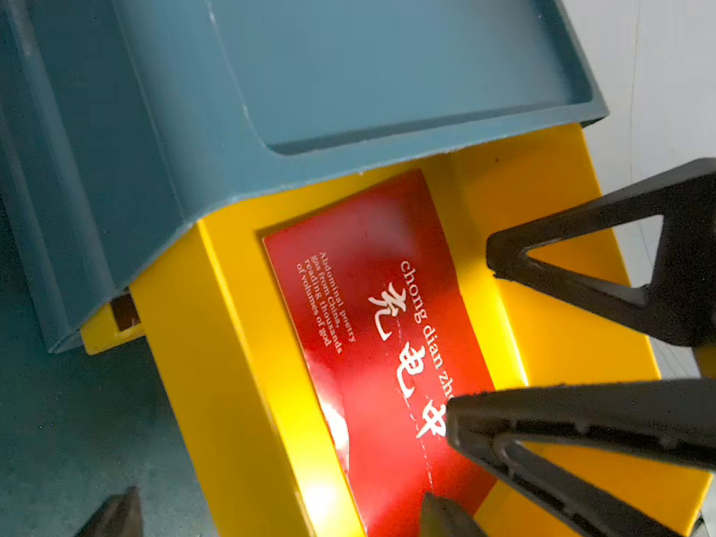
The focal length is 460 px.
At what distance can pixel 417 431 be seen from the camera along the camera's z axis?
7.39 inches

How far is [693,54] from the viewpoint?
64.5 centimetres

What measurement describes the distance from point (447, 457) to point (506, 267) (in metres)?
0.08

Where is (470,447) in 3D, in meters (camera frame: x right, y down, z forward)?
(0.030, 0.047, 0.139)

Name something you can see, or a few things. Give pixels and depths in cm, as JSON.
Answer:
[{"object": "drawer", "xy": [208, 434], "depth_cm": 11.2}]

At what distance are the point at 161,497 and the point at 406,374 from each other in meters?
0.17

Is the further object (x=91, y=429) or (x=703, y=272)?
(x=91, y=429)

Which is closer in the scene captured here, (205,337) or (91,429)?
(205,337)

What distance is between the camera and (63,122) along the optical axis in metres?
0.12

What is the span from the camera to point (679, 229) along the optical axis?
0.576 ft

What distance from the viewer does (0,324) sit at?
218 mm

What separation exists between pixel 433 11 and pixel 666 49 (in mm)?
667

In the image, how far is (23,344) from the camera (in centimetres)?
22.3

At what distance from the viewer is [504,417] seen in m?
0.13

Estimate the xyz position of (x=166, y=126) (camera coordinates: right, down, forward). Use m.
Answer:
(-0.034, -0.024, 0.077)

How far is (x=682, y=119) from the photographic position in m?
0.66

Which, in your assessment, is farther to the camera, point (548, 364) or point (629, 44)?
point (629, 44)

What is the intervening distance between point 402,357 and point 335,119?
111 mm
